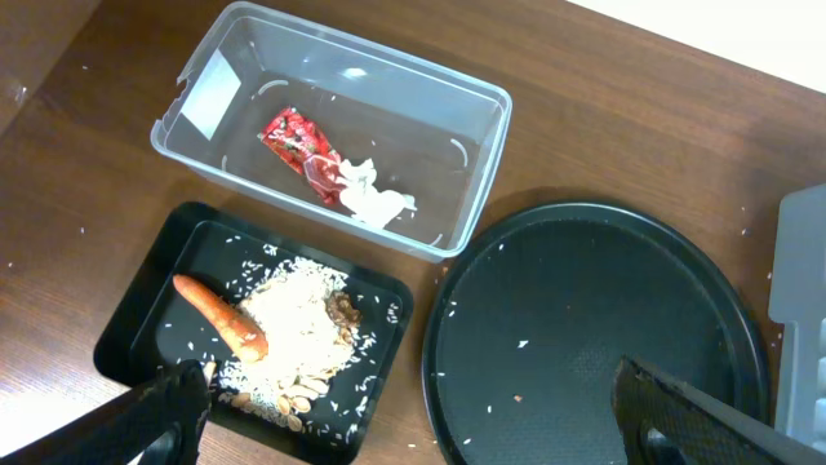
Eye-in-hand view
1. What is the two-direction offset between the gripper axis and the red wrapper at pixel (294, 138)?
To center the red wrapper at pixel (294, 138) on the tool axis, the gripper moves 5.5 inches to the left and 1.7 inches down.
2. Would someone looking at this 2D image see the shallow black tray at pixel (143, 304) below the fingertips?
No.
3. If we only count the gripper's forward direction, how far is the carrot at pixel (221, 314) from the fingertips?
Looks like 10.7 inches.
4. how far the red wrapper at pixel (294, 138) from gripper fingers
17.4 inches, roughly.
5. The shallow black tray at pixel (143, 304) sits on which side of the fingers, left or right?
Left, I think.
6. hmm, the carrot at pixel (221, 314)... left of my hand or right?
Hmm, left.
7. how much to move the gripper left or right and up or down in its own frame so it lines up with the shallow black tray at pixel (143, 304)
Go 11.0 inches to the left and 7.2 inches down.
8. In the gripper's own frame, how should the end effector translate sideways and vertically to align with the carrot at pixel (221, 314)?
The alignment correction needed for the carrot at pixel (221, 314) in the gripper's frame is 7.7 inches to the left and 7.4 inches down.
